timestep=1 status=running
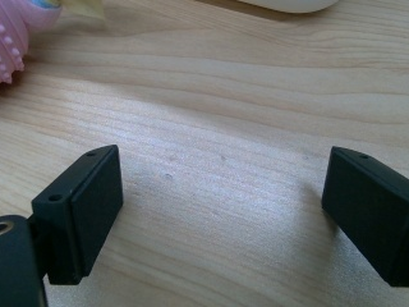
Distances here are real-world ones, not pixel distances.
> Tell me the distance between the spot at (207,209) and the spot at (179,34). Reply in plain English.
Straight-line distance, the spot at (207,209) to the spot at (179,34): 93 millimetres.
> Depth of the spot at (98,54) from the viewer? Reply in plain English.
The camera sees the spot at (98,54) at a depth of 136 millimetres.
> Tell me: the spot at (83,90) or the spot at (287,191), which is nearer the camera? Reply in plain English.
In this photo, of the spot at (83,90) and the spot at (287,191), the one closer to the camera is the spot at (287,191).
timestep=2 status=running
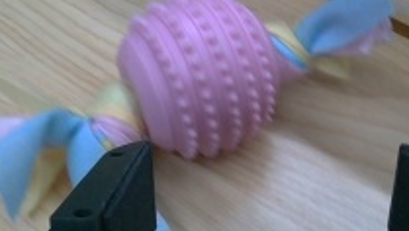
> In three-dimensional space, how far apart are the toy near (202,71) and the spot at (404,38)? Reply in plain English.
The actual distance between the toy near (202,71) and the spot at (404,38) is close to 113 millimetres.
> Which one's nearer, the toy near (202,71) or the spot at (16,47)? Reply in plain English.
Of the toy near (202,71) and the spot at (16,47), the lower depth value goes to the toy near (202,71).
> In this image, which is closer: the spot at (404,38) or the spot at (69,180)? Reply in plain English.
For the spot at (404,38) versus the spot at (69,180), closer to the camera is the spot at (69,180).
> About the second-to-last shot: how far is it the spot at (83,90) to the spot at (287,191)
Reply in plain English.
The spot at (83,90) and the spot at (287,191) are 98 millimetres apart.
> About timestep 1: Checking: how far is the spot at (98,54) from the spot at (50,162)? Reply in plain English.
The direct distance between the spot at (98,54) and the spot at (50,162) works out to 60 millimetres.
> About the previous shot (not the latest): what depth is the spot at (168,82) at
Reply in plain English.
The distance between the camera and the spot at (168,82) comes out to 128 millimetres.
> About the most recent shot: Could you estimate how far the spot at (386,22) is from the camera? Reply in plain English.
The range from the camera to the spot at (386,22) is 139 millimetres.
